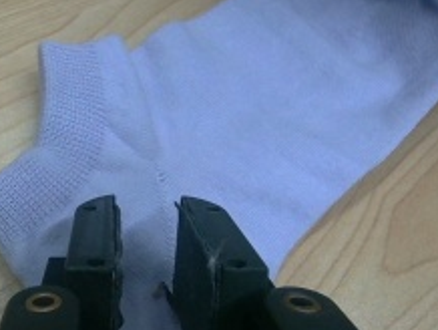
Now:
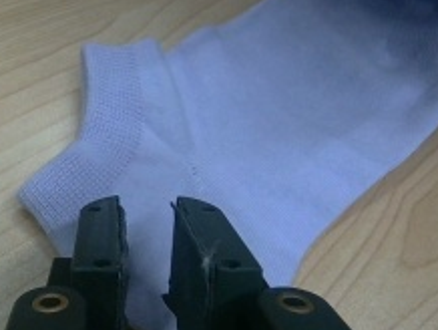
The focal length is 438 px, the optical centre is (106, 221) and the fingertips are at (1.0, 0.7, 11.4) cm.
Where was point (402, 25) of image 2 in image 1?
[379, 16]
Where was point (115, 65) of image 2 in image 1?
[75, 65]
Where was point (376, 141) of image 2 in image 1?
[355, 140]
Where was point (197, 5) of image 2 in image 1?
out of view
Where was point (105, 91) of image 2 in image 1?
[64, 93]
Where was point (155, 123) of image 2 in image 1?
[119, 127]
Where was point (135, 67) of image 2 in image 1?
[97, 66]
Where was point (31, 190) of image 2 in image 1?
out of view
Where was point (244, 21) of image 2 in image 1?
[213, 15]
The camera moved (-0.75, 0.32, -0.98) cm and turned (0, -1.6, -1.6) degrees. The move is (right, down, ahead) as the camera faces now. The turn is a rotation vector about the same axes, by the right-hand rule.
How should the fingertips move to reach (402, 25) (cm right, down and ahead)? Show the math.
Same point in image 1: (379, 16)
Lens distortion: small
With the camera's turn undone = (379, 16) rotated by (0, 1.6, 1.6) degrees = (402, 20)
Disparity in y = 20 - 25 = -5 px, too small to triangulate
Estimated depth: about 17.2 cm
Right of the camera: about 11.8 cm
Down from the camera: about -7.8 cm
Offset = (right, down, depth) - fingertips = (11.8, -7.8, 17.2) - (1.0, 0.7, 11.4) = (10.8, -8.5, 5.8) cm
Is that point where the fingertips would close? no
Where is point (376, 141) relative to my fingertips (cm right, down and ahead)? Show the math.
Same point in image 1: (355, 140)
Lens distortion: small
With the camera's turn undone = (355, 140) rotated by (0, 1.6, 1.6) degrees = (374, 146)
Disparity in y = 146 - 141 = 5 px, too small to triangulate
Estimated depth: about 14.9 cm
Right of the camera = (x - centre x) * depth / focal length = (376 - 106) * 14.9 / 438 = 9.2 cm
Down from the camera = (y - centre y) * depth / focal length = (141 - 221) * 14.9 / 438 = -2.7 cm
Offset = (right, down, depth) - fingertips = (9.2, -2.7, 14.9) - (1.0, 0.7, 11.4) = (8.2, -3.4, 3.5) cm
Is that point where the fingertips would close? no
